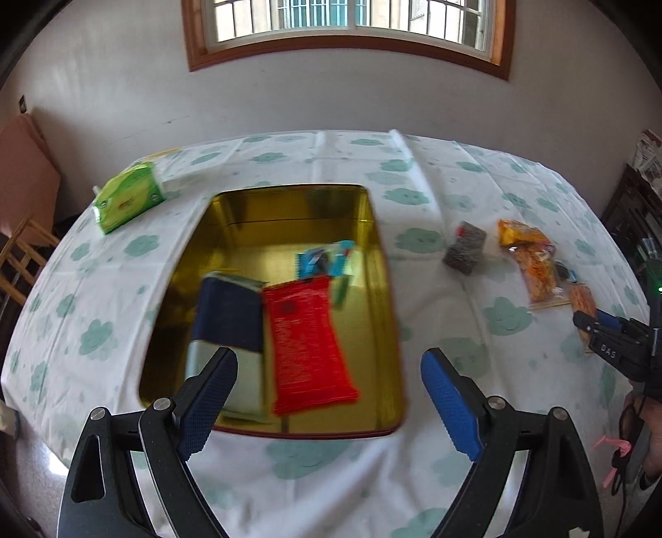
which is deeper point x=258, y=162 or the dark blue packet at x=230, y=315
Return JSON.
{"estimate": "point x=258, y=162"}
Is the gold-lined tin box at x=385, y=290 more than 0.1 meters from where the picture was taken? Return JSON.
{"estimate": true}
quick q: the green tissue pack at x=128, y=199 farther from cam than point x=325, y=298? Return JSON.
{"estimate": true}
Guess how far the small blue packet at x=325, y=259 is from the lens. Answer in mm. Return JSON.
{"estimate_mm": 226}
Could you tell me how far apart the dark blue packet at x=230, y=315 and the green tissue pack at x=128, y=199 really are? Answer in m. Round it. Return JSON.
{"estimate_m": 0.32}
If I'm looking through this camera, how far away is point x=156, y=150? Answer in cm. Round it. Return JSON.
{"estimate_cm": 107}
